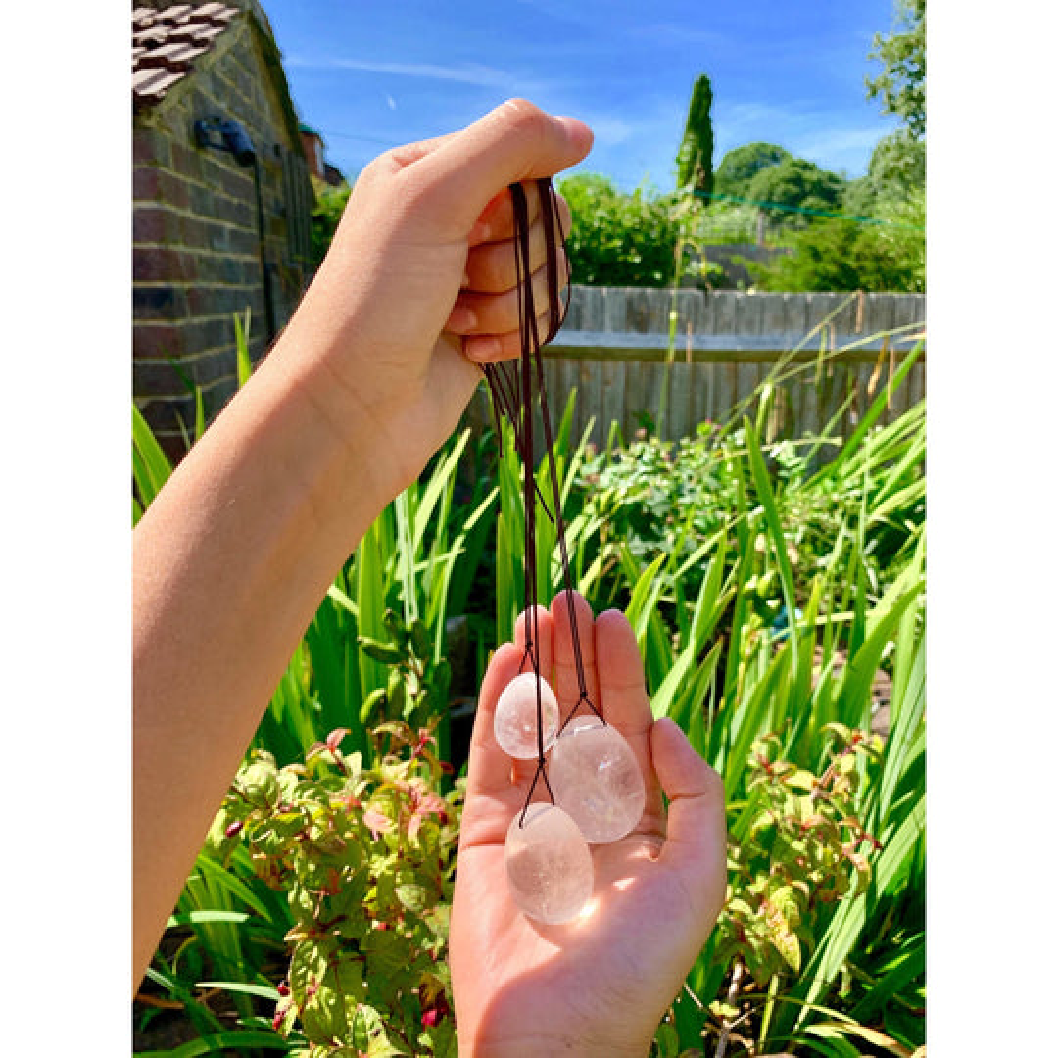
Query: What's the clear quartz egg seen at (596, 778)'s width?
Result: 3 cm
Query: What's the span of the clear quartz egg seen at (596, 778) along its longest direction?
Result: 4 cm
